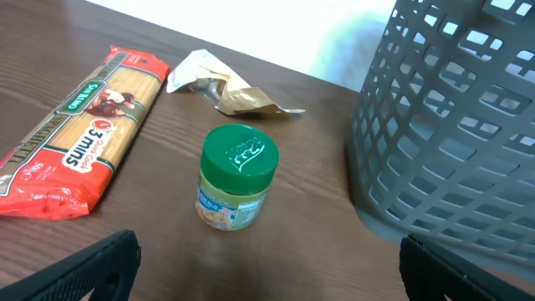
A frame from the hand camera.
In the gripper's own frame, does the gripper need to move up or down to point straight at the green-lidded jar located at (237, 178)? Down.
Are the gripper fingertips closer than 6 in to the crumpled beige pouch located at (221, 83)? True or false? False.
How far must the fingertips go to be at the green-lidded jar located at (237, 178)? 11.9 cm.
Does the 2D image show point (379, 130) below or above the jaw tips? Above.
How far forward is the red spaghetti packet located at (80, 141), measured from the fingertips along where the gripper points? 16.7 cm.
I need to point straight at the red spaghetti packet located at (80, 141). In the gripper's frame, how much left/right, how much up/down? 18.2 cm left, then 3.4 cm down.
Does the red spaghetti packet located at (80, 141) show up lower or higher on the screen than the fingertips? Higher.
